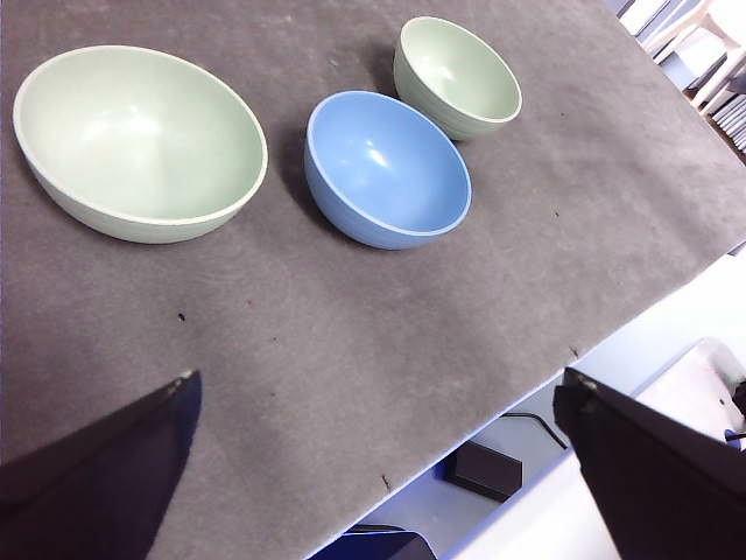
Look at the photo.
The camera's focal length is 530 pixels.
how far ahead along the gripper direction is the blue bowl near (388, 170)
I'd say 13.9 inches.
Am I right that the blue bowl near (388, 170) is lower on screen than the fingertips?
No.
